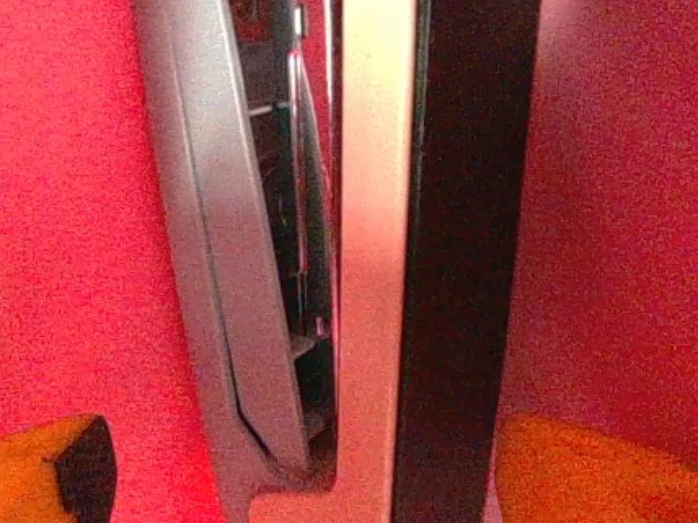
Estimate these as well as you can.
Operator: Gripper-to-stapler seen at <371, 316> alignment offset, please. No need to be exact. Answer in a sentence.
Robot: Move 1 centimetre to the right and 2 centimetres up to align with the stapler seen at <371, 316>.
